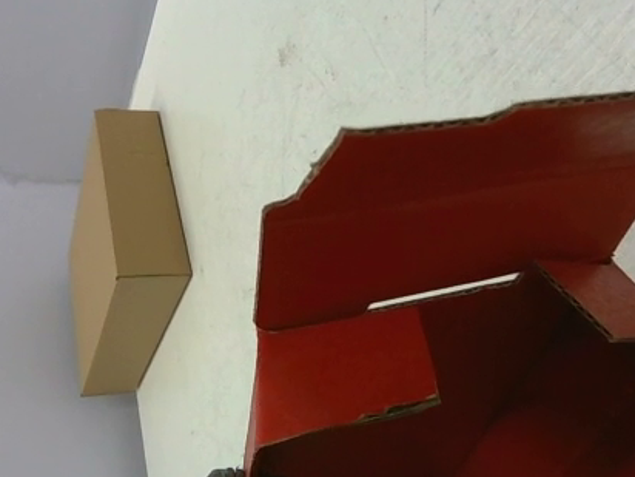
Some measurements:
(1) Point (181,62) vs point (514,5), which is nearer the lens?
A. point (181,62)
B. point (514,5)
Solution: B.
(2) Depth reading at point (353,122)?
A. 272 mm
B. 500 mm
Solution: A.
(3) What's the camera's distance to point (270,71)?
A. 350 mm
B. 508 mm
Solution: A.
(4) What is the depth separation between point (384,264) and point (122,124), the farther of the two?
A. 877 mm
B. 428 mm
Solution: B.
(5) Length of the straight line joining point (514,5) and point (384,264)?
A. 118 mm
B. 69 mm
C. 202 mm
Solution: A.
